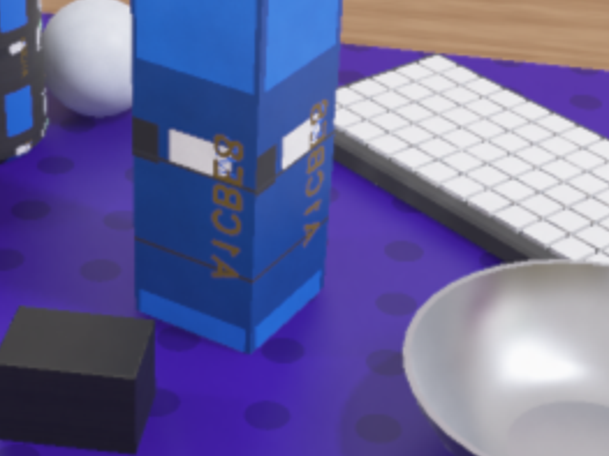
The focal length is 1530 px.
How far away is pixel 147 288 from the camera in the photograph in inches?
27.98

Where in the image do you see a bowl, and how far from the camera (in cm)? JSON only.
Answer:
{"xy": [603, 390], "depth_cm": 67.7}

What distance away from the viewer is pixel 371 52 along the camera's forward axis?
98.1cm

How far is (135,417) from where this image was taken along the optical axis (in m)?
0.621

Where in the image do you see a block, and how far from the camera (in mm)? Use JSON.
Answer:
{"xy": [75, 380], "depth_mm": 615}

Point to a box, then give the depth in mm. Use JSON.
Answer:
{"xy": [235, 103], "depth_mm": 635}

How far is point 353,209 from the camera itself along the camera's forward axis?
2.663 feet

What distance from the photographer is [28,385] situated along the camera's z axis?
619 millimetres
